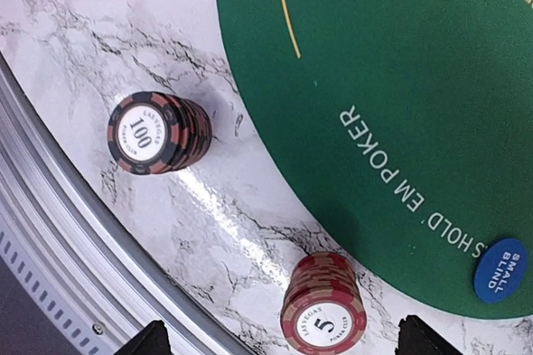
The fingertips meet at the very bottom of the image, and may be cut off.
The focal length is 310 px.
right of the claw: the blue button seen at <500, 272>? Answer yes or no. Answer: Yes.
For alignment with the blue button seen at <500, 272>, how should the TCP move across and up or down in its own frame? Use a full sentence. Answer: The sideways and vertical offset from the gripper's axis to the blue button seen at <500, 272> is 14.9 cm to the right and 4.3 cm down.
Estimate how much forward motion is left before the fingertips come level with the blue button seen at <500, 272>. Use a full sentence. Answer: To be level with the blue button seen at <500, 272>, the gripper must still advance 6.4 cm.
